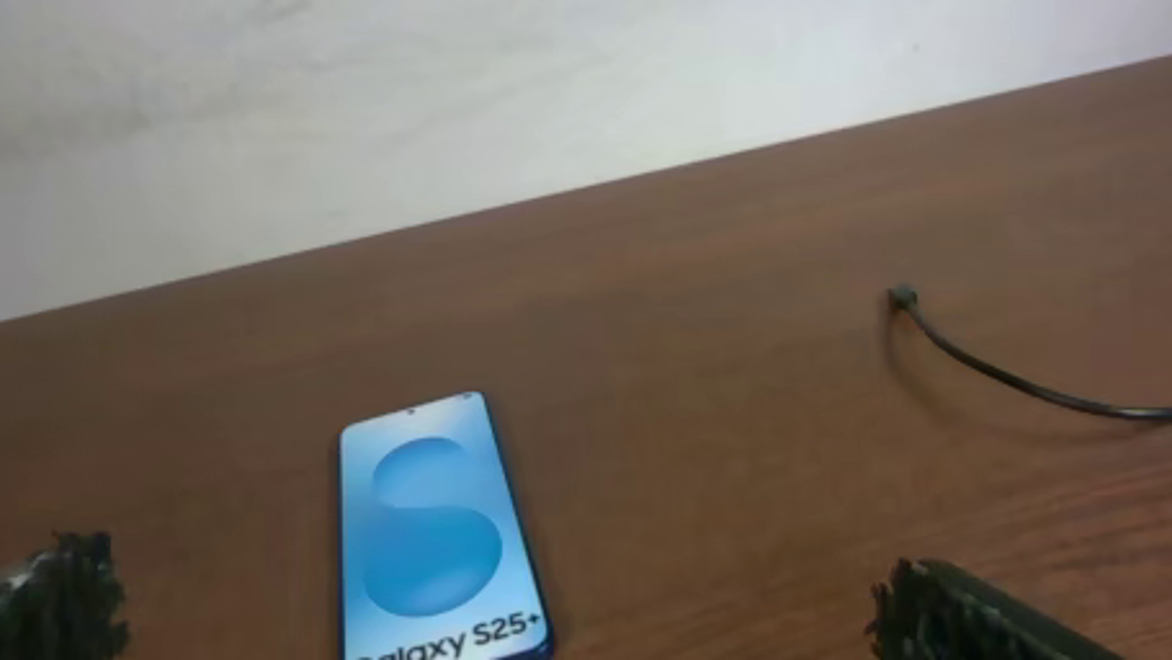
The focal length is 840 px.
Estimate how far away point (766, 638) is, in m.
0.283
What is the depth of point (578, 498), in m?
0.355
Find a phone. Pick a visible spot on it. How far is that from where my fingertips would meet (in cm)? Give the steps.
Where the fingertips would meet: pixel (506, 597), depth ≈ 9.5 cm
Phone: pixel (446, 625), depth ≈ 30.0 cm
Forward = object depth - fingertip depth = 30.0 - 9.5 = 20.5 cm
Right of the fingertips ≈ -2.3 cm
Down from the fingertips ≈ 8.3 cm
Straight-line distance = √(forward² + right² + down²) = √(20.5² + (-2.3)² + 8.3²) = 22.2 cm
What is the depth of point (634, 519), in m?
0.340
